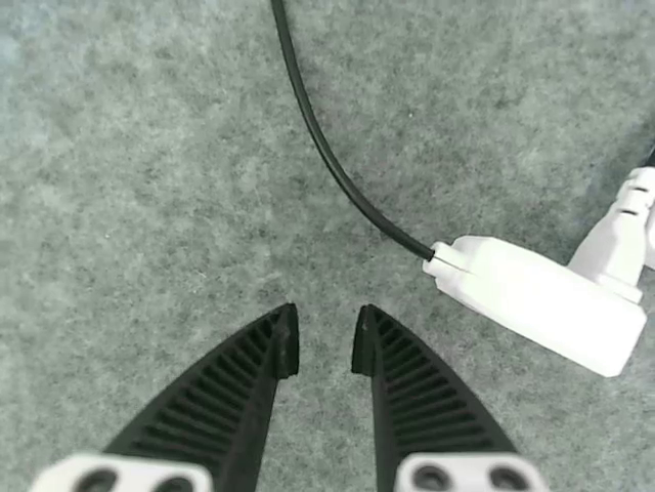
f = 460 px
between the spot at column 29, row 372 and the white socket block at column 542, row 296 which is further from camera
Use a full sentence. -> Of the spot at column 29, row 372 and the white socket block at column 542, row 296, the more remote from the camera is the spot at column 29, row 372.
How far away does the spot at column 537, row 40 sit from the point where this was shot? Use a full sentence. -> The camera sees the spot at column 537, row 40 at a depth of 148 millimeters.
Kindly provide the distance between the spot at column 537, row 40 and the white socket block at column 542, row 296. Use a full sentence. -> As the crow flies, the spot at column 537, row 40 to the white socket block at column 542, row 296 is 84 millimeters.
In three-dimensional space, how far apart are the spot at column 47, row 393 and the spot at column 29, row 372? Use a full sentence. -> The estimated distance from the spot at column 29, row 372 to the spot at column 47, row 393 is 9 millimeters.
